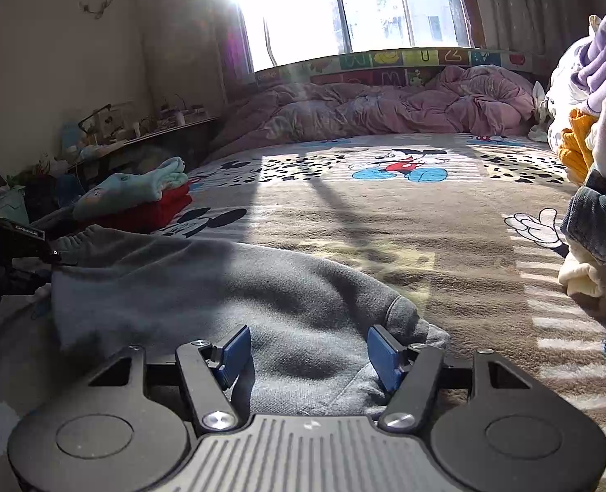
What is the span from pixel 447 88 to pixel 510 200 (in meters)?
1.13

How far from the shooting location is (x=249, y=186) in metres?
0.64

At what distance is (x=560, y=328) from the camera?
15.1 cm

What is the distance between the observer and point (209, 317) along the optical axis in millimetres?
176

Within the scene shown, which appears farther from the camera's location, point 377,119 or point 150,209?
point 377,119

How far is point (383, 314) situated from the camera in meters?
0.15

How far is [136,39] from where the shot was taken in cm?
176.1

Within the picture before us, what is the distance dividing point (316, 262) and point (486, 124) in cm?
112.6

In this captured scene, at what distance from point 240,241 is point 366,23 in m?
1.62

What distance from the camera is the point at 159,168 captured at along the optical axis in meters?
0.57

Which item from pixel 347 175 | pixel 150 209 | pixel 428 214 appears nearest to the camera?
pixel 428 214

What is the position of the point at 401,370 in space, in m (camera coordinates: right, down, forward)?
(0.030, 0.038, 0.085)

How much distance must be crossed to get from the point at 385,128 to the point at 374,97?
9.47 inches

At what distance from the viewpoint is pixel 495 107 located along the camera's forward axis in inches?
36.08

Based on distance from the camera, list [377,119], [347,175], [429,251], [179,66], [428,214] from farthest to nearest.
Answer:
[179,66] > [377,119] > [347,175] > [428,214] > [429,251]

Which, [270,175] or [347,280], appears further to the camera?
[270,175]

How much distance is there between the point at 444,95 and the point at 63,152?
6.571 ft

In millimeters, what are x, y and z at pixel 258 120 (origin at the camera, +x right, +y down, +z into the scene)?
(-229, -642, 1467)

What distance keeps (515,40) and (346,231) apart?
5.231 feet

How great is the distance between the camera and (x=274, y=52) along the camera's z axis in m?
1.62

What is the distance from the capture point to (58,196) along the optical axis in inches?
41.68

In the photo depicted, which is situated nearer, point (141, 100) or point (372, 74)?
point (372, 74)

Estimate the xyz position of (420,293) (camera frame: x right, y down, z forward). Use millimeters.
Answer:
(90, 36, 223)
